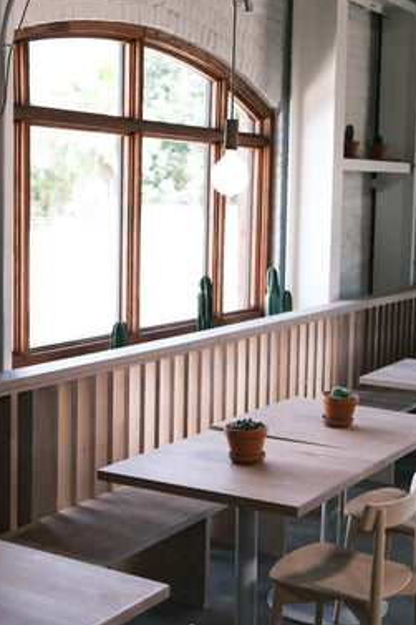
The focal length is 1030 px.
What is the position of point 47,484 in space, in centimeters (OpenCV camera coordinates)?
(-66, 71, 425)

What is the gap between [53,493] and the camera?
169 inches

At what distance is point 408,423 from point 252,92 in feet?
10.3

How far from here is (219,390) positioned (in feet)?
17.9

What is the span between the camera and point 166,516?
4224 mm

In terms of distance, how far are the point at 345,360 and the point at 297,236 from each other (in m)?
0.97

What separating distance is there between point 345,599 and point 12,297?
215 cm

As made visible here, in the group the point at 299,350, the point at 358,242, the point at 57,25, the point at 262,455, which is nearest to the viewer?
the point at 262,455

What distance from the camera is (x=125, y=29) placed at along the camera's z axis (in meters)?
5.55

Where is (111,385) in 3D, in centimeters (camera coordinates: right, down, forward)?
(-43, 32, 457)

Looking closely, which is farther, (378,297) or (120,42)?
(378,297)

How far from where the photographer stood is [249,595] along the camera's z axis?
3.79m

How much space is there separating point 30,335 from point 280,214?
2.65m

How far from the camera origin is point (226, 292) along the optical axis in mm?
6930

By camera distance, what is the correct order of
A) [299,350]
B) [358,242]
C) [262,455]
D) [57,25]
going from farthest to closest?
1. [358,242]
2. [299,350]
3. [57,25]
4. [262,455]

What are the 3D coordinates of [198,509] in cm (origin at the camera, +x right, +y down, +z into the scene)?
(-4, 82, 430)

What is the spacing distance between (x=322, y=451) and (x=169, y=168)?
277 centimetres

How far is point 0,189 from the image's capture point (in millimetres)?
4187

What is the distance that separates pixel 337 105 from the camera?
701 centimetres

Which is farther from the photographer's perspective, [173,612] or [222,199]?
[222,199]

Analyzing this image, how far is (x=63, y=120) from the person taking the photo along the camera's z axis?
522 cm

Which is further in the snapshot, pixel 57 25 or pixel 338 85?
pixel 338 85

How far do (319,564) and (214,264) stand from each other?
327 cm
